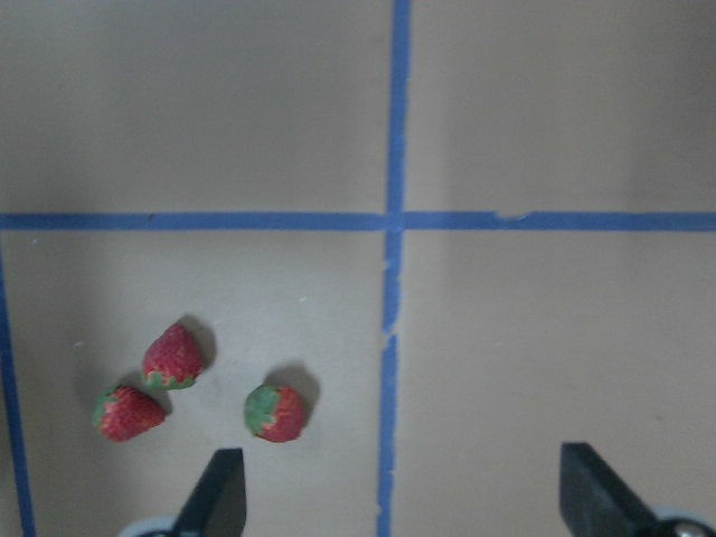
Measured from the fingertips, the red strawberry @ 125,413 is 19cm away.
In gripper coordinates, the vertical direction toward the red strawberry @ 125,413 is down.
